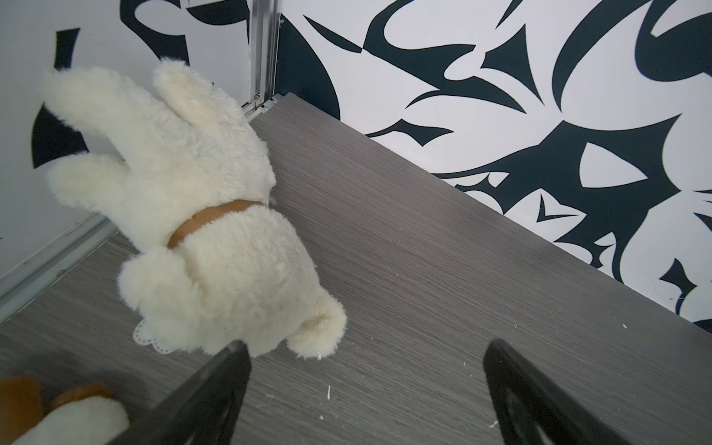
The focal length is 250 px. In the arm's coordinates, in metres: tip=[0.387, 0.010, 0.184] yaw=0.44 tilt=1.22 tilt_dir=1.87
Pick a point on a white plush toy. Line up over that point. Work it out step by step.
White plush toy: at (200, 231)
Spot straight below the gripper: (290, 407)
Gap right in the image ~ -0.094 m
Gap up in the image ~ 0.084 m
Image right, in the arm's axes = (cos(yaw), sin(yaw)) = (cos(0.44), sin(0.44)) = (0.905, 0.426)
Image up, in the arm's axes = (-sin(yaw), cos(yaw)) = (-0.426, 0.905)
Move = gap right * image right + gap up * image up = -0.094 * (0.905, 0.426) + 0.084 * (-0.426, 0.905) = (-0.121, 0.036) m
Target = tip + move = (0.387, 0.010) + (-0.121, 0.036) = (0.266, 0.046) m
Length of the move = sqrt((-0.121)**2 + 0.036**2) = 0.126 m
Lined up before the move (within 0.02 m)? 0.126 >= 0.02, so no
